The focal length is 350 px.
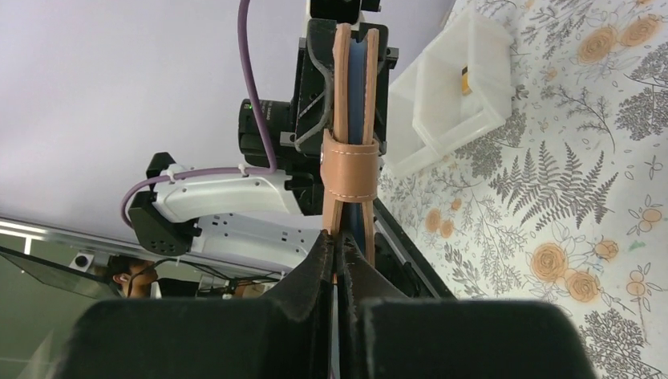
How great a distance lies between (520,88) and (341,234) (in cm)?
42.8

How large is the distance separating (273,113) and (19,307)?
10.114 ft

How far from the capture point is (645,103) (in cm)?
30.3

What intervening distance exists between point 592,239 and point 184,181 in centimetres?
43.8

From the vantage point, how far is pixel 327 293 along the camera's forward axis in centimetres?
7.9

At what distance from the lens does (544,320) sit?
0.106 feet

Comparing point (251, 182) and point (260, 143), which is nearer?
point (260, 143)

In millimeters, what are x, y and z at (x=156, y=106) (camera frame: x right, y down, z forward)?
(-374, -175, 733)

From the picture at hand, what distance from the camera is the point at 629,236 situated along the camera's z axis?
0.940 ft

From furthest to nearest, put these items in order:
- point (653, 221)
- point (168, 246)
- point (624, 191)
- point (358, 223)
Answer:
1. point (168, 246)
2. point (624, 191)
3. point (653, 221)
4. point (358, 223)

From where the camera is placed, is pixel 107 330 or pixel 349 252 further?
pixel 349 252

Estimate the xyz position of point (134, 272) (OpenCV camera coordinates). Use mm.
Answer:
(-481, 200, 834)

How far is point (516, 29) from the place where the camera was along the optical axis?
0.49 m

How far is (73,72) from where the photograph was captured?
2.234 ft

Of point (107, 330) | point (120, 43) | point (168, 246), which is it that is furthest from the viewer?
point (120, 43)

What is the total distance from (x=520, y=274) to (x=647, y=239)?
125 mm

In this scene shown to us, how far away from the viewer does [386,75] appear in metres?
0.27

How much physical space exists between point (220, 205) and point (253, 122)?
138 millimetres

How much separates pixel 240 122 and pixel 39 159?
662 millimetres

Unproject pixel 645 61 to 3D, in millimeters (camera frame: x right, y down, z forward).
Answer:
(287, -118, 313)

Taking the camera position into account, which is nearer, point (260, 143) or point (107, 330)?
point (107, 330)

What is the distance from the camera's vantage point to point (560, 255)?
0.34 meters

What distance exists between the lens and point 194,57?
712mm
